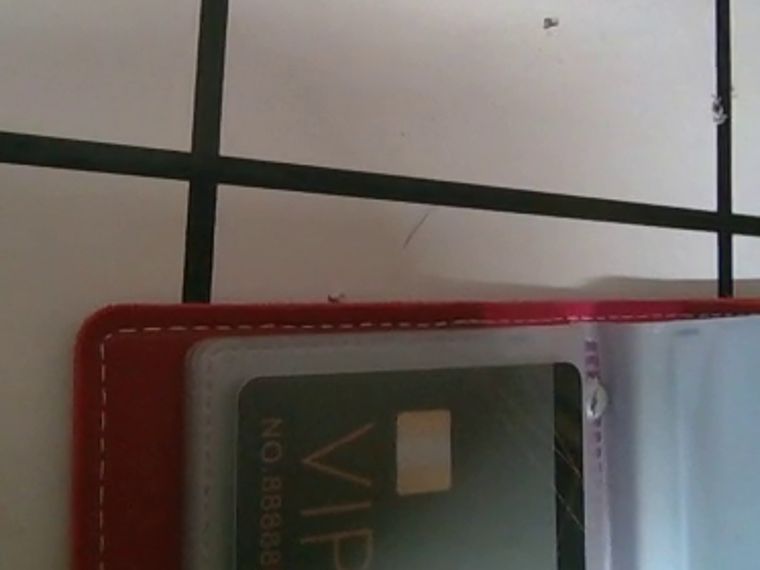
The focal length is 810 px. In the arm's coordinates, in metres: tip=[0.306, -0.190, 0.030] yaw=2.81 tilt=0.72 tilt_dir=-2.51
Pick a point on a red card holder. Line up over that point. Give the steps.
Red card holder: pixel (131, 355)
Going straight down, the gripper lands at: (332, 490)
Offset right in the picture ≈ -0.024 m
Offset up in the picture ≈ 0.018 m
Picture right, in the arm's axes = (cos(yaw), sin(yaw)) = (cos(2.81), sin(2.81)) = (-0.946, 0.326)
Picture up, in the arm's axes = (-sin(yaw), cos(yaw)) = (-0.326, -0.946)
Move = offset right × picture right + offset up × picture up = -0.024 × (-0.946, 0.326) + 0.018 × (-0.326, -0.946) = (0.017, -0.025) m
Target = tip + move = (0.306, -0.190) + (0.017, -0.025) = (0.323, -0.215) m
Length of the move = √(0.017² + (-0.025)²) = 0.030 m
Already lined up (within 0.02 m)? 0.030 ≥ 0.02, so no
